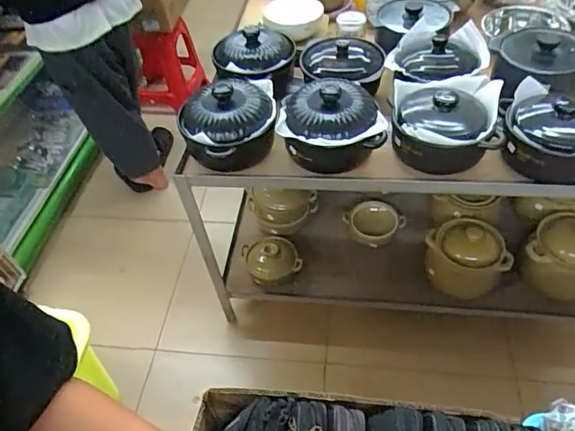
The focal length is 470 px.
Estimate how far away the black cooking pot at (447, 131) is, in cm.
108.6
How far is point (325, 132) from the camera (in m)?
1.018
